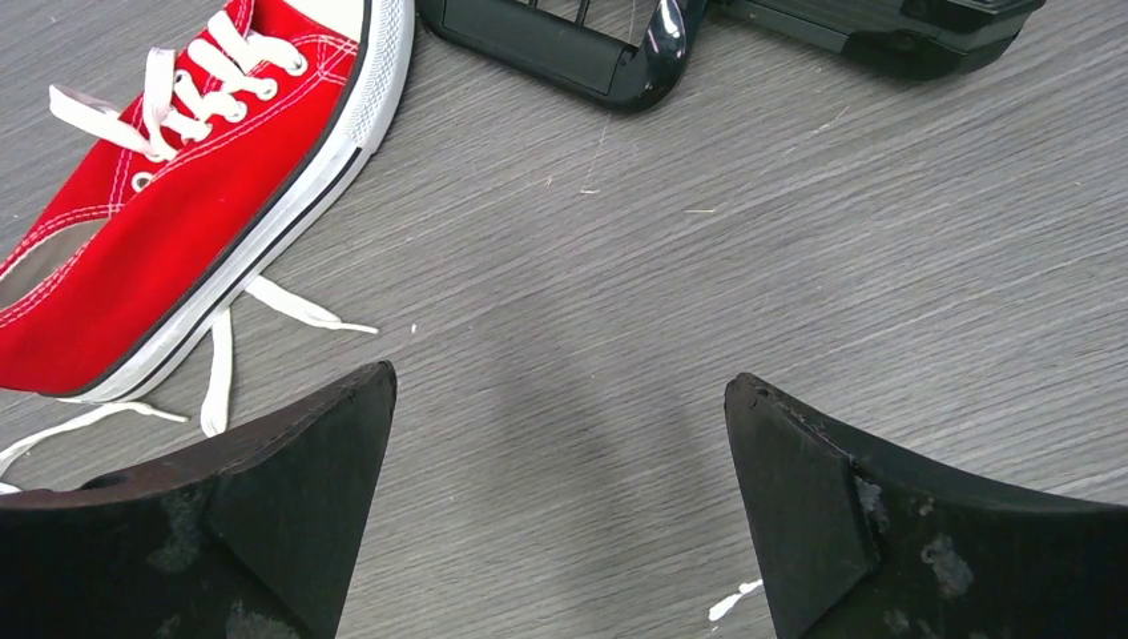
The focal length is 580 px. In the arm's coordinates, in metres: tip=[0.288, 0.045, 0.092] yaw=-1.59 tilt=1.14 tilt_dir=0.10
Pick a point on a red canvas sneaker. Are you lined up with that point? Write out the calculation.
Red canvas sneaker: at (233, 152)
Spot straight below the gripper: (609, 414)
Gap right in the picture ~ -0.146 m
Gap up in the picture ~ 0.103 m
Picture right, in the arm's axes = (cos(yaw), sin(yaw)) = (cos(-1.59), sin(-1.59)) = (-0.019, -1.000)
Picture up, in the arm's axes = (-sin(yaw), cos(yaw)) = (1.000, -0.019)
Move = gap right * picture right + gap up * picture up = -0.146 * (-0.019, -1.000) + 0.103 * (1.000, -0.019) = (0.106, 0.144) m
New position = tip + move = (0.288, 0.045) + (0.106, 0.144) = (0.394, 0.189) m
Distance to move = sqrt(0.106**2 + 0.144**2) = 0.179 m
Lined up (within 0.02 m)? 0.179 >= 0.02, so no
